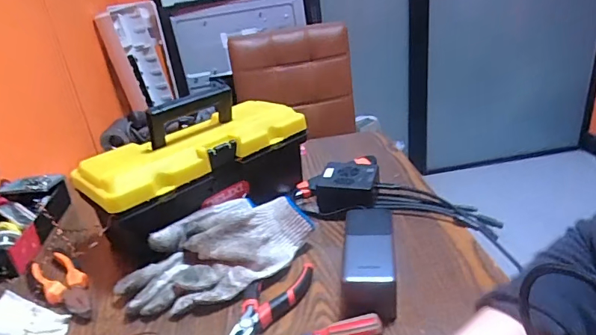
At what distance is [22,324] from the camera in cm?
46.0

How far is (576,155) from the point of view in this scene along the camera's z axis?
203.9 centimetres

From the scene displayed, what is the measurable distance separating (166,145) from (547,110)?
2068 millimetres

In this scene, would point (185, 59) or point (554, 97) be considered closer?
point (185, 59)

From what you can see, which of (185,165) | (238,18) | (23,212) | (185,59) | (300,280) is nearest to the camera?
(300,280)

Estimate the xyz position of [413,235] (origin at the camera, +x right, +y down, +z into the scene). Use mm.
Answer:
(146, 86, 545)

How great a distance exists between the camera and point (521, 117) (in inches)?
81.87

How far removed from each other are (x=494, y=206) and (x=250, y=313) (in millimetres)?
1912

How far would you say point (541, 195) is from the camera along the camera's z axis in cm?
205.8

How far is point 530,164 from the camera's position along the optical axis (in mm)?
2051

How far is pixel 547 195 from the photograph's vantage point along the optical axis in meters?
2.05

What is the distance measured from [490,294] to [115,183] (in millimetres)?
391

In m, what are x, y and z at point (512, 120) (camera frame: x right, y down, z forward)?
(1.026, -0.227, 2.074)

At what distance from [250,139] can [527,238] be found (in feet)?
6.16

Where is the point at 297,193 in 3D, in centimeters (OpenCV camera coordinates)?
(-0.1, 3.9, 65.7)

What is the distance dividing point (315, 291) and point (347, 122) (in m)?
1.13

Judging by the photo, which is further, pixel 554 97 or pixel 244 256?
pixel 554 97

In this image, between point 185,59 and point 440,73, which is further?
point 440,73

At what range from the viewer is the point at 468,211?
57.5cm

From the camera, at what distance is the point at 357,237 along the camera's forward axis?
0.47m

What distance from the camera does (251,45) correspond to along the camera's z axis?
1.33 meters

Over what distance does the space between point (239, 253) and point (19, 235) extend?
31.1 cm

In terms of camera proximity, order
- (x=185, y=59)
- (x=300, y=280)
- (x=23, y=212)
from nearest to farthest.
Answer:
1. (x=300, y=280)
2. (x=23, y=212)
3. (x=185, y=59)
